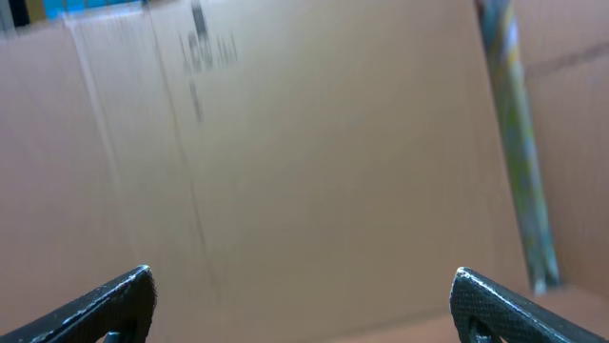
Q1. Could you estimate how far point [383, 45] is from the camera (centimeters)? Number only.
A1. 62.8

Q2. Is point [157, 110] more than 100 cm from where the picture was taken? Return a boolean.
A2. false

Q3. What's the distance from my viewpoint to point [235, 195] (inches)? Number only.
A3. 25.0

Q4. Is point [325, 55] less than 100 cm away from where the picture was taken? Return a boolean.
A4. true

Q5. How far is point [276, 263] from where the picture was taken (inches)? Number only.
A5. 25.4

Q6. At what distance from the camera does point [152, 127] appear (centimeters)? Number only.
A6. 61.9

